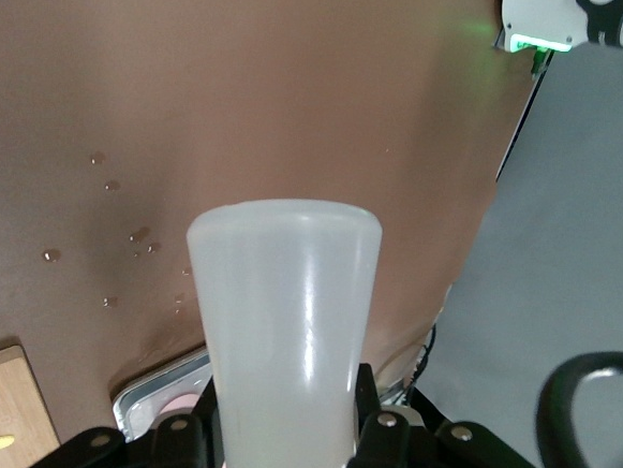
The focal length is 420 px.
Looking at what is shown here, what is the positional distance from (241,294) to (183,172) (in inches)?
11.05

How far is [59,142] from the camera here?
0.297 metres

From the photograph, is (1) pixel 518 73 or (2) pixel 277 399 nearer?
(2) pixel 277 399

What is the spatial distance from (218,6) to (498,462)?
0.337 meters

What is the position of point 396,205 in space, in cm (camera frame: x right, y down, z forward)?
(13.1, -4.4, 64.0)

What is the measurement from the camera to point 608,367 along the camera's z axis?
191 millimetres

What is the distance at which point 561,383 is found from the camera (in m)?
0.151

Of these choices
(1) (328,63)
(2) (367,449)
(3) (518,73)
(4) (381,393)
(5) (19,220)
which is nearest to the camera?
(2) (367,449)

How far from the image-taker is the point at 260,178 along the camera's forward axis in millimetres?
435

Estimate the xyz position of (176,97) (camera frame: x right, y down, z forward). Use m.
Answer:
(-0.108, -0.110, 0.333)

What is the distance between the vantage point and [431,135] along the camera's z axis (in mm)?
600

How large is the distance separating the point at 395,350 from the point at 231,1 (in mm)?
853

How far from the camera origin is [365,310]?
0.450 feet

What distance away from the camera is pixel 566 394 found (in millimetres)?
145

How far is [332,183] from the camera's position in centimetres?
51.4

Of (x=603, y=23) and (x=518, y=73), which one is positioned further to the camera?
(x=518, y=73)

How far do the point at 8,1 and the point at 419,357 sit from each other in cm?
114.6

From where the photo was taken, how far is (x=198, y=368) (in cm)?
47.9

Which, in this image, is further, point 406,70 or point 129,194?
point 406,70

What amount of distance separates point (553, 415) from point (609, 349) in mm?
1505

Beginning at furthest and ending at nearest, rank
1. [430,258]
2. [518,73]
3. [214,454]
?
1. [430,258]
2. [518,73]
3. [214,454]

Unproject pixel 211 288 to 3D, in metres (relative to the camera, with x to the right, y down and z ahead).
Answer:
(-0.030, 0.016, 0.125)

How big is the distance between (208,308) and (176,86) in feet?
0.843
